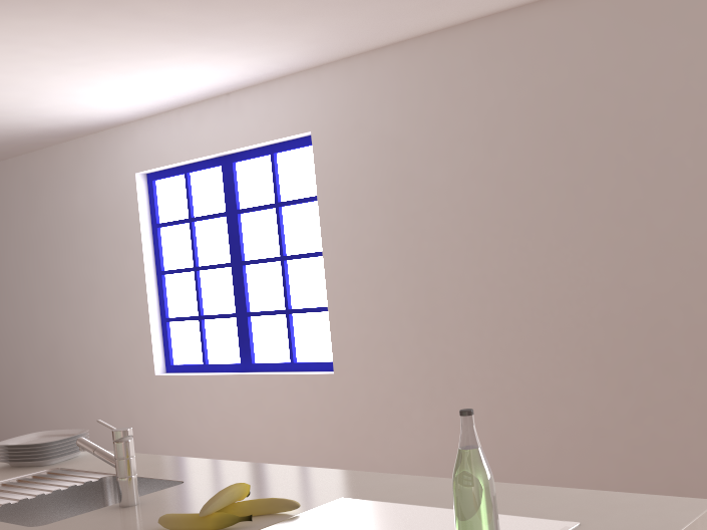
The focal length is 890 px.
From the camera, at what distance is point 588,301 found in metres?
4.16

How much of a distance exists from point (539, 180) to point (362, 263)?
1.21m

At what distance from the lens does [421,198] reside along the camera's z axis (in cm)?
477

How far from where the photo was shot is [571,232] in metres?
4.20

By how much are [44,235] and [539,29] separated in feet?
14.9

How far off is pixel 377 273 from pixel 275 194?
102 cm

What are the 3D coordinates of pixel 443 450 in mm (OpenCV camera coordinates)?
(488, 999, 4755)

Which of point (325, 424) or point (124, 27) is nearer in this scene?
point (124, 27)

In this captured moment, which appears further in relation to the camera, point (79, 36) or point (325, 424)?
point (325, 424)

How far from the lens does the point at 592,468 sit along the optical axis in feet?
13.7

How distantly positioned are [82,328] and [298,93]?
9.22 feet

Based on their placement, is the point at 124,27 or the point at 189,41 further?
the point at 189,41

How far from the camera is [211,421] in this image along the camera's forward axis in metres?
6.01

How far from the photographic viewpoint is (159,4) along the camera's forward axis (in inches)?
153

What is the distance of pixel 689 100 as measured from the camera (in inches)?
150

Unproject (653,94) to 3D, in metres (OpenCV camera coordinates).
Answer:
(1.33, -0.76, 3.90)

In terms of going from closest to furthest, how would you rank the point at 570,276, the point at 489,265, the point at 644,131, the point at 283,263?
the point at 644,131
the point at 570,276
the point at 489,265
the point at 283,263

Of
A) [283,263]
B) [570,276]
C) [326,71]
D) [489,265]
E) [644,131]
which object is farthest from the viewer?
[283,263]

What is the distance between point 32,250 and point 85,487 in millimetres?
5371

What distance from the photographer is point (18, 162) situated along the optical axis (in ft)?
24.3

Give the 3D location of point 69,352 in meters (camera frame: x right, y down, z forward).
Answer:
(-2.21, 0.69, 7.08)

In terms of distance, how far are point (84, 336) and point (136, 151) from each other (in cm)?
155

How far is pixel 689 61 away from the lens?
379 cm
